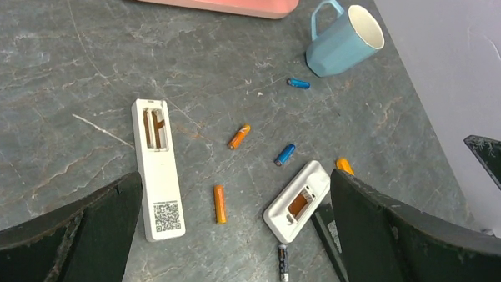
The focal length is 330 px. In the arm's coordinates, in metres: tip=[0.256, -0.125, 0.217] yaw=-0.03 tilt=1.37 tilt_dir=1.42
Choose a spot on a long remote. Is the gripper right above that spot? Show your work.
Long remote: at (160, 174)
Spot straight below the gripper: (121, 242)
Gap right in the picture ≈ 0.024 m
Gap up in the picture ≈ 0.066 m
Picture right, in the arm's axes = (cos(yaw), sin(yaw)) = (cos(-0.03), sin(-0.03)) = (1.000, -0.030)
Picture up, in the arm's axes = (-sin(yaw), cos(yaw)) = (0.030, 1.000)
Move = gap right * picture right + gap up * picture up = 0.024 * (1.000, -0.030) + 0.066 * (0.030, 1.000) = (0.026, 0.065) m
Target = tip + move = (0.256, -0.125) + (0.026, 0.065) = (0.282, -0.060) m
Distance to move = sqrt(0.026^2 + 0.065^2) = 0.070 m
Lined up (within 0.02 m)? 0.070 >= 0.02, so no
